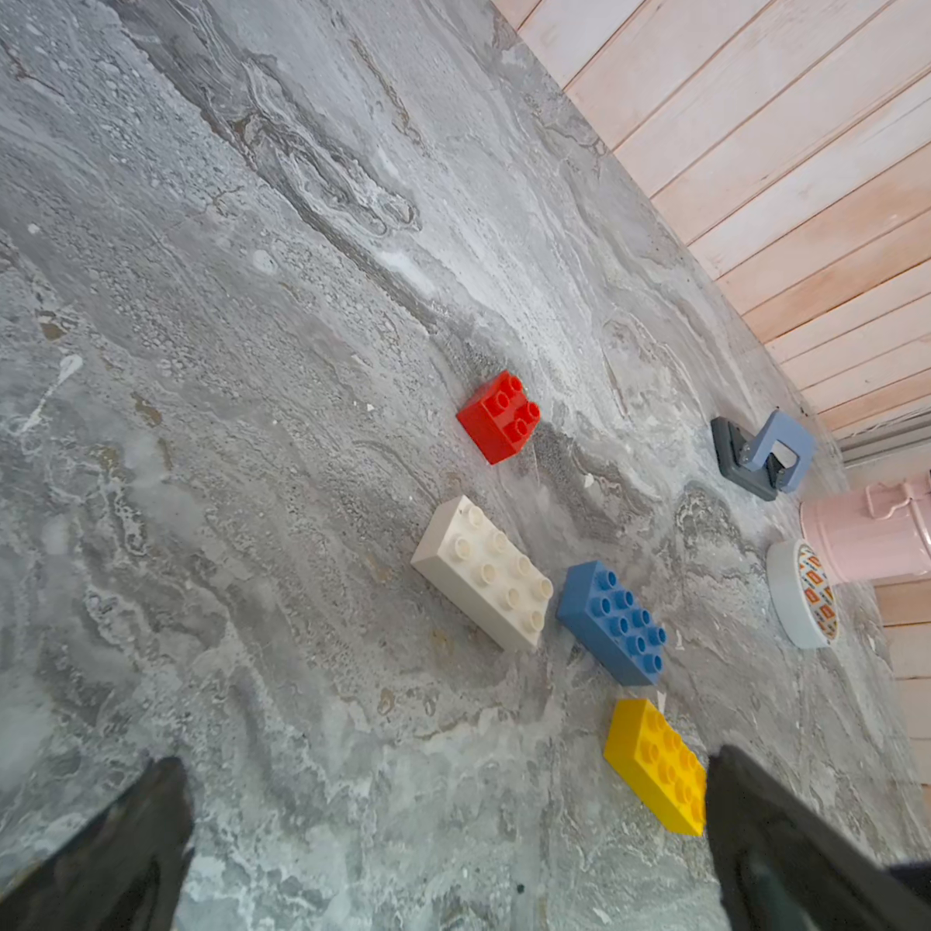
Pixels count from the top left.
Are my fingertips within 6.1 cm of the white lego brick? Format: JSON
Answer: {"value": false}
